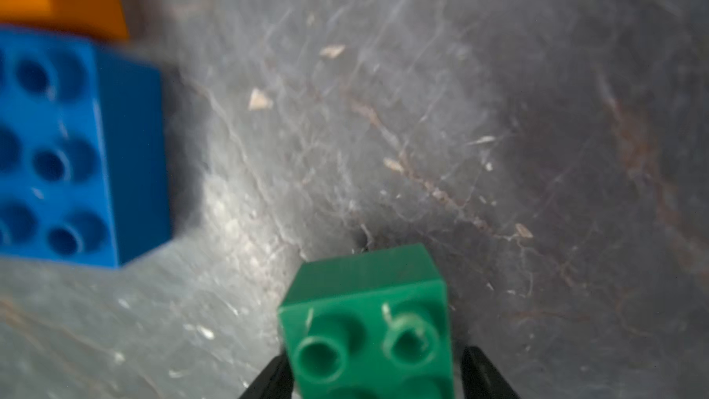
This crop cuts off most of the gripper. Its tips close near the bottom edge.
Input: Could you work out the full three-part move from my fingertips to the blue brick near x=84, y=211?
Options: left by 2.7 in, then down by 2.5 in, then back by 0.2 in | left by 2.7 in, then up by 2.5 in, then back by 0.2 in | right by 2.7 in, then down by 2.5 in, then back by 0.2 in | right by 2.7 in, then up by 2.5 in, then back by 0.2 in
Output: left by 2.7 in, then up by 2.5 in, then back by 0.2 in
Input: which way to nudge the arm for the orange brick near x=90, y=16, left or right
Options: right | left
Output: left
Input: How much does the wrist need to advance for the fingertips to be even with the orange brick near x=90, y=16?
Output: 0.5 in
